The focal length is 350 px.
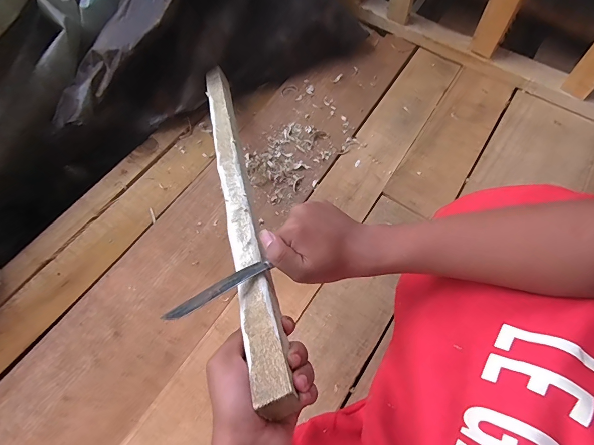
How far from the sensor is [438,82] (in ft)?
2.527

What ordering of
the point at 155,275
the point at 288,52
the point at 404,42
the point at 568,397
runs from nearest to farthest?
the point at 568,397 < the point at 155,275 < the point at 288,52 < the point at 404,42

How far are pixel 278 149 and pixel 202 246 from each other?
9.53 inches

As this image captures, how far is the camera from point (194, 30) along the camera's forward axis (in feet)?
2.276

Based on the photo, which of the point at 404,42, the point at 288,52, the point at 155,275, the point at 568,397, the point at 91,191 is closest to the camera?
the point at 568,397

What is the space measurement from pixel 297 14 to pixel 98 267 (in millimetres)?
632

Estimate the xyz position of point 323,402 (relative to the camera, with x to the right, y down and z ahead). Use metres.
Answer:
(0.038, 0.256, 0.498)

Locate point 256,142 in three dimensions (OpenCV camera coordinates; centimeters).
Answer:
(-8.2, -16.1, 70.7)

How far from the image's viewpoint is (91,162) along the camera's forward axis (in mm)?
1020

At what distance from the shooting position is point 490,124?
0.718 m

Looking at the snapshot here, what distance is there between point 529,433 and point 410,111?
0.608m

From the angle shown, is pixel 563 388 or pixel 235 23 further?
pixel 235 23

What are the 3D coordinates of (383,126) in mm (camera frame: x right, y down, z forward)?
(178, -200, 726)

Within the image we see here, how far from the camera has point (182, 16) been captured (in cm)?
67.2

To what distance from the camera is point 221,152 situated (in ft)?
1.687

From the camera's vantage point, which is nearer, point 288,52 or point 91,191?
point 91,191

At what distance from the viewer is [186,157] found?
0.709m

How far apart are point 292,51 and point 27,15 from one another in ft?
1.754

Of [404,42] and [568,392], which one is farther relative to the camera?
[404,42]

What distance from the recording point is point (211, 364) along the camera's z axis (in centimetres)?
28.6

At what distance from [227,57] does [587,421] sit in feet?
2.569

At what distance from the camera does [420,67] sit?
2.615 feet

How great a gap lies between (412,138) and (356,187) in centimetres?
16.8
